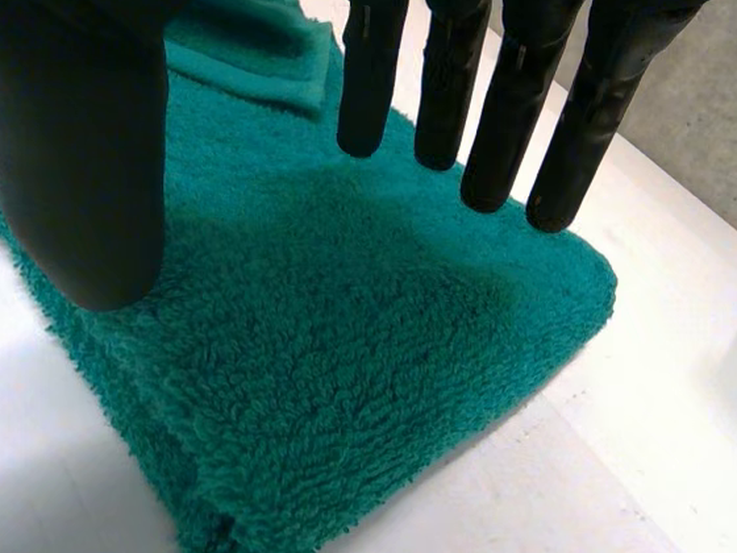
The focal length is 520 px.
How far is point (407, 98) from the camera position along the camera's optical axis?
372 millimetres

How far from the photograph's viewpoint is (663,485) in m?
0.200

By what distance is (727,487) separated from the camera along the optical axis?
0.715 feet

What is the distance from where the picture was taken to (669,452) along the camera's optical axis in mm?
217

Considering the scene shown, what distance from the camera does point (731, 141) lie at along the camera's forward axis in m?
0.594

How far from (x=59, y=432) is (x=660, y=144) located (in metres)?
0.712

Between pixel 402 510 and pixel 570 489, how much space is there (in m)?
0.068

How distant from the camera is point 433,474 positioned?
15.5cm

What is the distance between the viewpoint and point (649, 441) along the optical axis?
0.216 m

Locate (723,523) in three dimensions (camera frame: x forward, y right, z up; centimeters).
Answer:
(20.0, 13.8, -9.6)

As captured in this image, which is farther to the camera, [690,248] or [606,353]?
[690,248]

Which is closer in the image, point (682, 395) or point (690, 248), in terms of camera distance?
point (682, 395)

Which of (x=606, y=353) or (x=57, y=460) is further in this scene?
(x=606, y=353)

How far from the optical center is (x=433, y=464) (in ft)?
0.516

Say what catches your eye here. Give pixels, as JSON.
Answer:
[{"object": "towel", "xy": [345, 345]}]

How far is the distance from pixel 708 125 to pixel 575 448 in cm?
57.9

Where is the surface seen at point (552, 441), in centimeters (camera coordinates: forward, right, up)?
(18.8, 6.7, -6.0)

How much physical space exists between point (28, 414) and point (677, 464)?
0.765ft
